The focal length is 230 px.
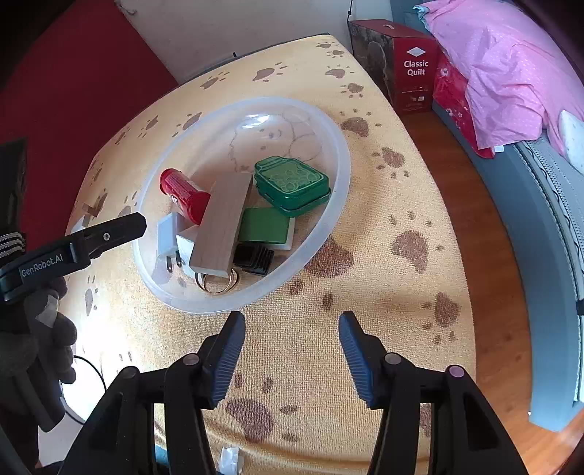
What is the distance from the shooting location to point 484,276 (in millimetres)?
670

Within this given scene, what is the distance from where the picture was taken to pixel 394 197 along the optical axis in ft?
0.543

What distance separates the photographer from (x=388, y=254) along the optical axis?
155 millimetres

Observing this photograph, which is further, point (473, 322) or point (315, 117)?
point (315, 117)

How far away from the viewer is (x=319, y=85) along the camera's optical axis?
0.232 m

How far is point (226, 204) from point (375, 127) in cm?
16.5

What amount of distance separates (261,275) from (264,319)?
34mm

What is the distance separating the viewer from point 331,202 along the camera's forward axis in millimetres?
141

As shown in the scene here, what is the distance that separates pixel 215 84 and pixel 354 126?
303 mm

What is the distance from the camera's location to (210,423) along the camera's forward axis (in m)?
0.151

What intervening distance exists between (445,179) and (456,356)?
1022 millimetres

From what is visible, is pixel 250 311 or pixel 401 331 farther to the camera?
pixel 250 311

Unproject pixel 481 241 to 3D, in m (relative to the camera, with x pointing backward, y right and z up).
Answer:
(-0.709, 0.800, 0.069)

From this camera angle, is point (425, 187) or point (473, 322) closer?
point (473, 322)

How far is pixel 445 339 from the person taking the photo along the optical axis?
0.413 ft

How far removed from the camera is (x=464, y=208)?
770 millimetres

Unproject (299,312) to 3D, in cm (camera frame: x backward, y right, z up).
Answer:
(-16.1, 0.5, -4.0)

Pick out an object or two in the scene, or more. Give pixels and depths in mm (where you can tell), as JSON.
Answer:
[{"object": "wooden floor", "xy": [485, 227], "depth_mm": 714}, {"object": "red candy tube", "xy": [184, 196], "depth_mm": 171}, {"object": "light wooden block", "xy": [223, 225], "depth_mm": 161}, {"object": "clear plastic bowl", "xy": [339, 161]}, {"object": "green tin", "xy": [292, 185], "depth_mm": 152}]
